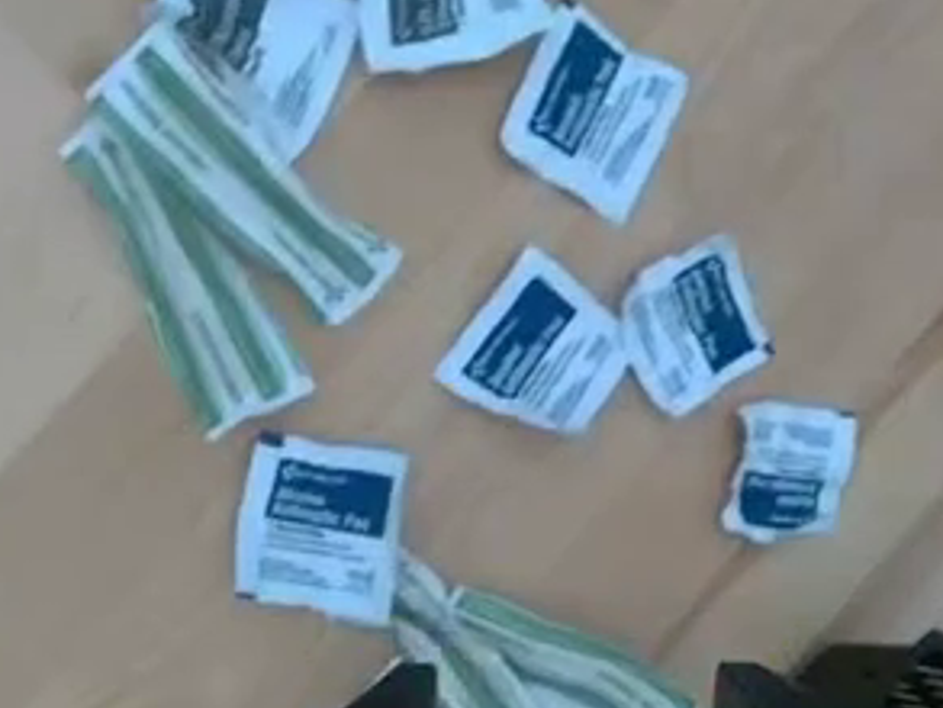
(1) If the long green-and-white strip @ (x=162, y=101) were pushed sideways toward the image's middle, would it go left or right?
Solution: Right
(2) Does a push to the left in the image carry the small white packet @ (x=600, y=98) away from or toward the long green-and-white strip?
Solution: Toward
